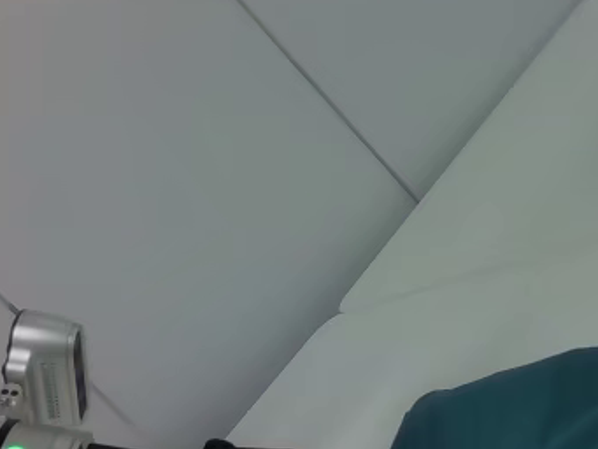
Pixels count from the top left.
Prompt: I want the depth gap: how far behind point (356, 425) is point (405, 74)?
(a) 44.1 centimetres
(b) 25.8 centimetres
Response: a

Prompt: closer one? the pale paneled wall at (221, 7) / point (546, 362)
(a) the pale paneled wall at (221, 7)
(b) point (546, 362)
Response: b

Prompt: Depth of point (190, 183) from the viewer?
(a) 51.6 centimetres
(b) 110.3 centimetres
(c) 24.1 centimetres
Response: b

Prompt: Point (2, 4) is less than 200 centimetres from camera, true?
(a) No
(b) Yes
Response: b

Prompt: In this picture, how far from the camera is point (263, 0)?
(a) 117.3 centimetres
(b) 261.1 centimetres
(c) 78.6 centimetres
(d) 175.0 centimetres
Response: a

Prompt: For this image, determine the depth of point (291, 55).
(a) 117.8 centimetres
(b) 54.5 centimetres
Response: a

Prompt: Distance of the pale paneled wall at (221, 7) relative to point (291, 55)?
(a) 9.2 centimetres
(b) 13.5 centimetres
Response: a

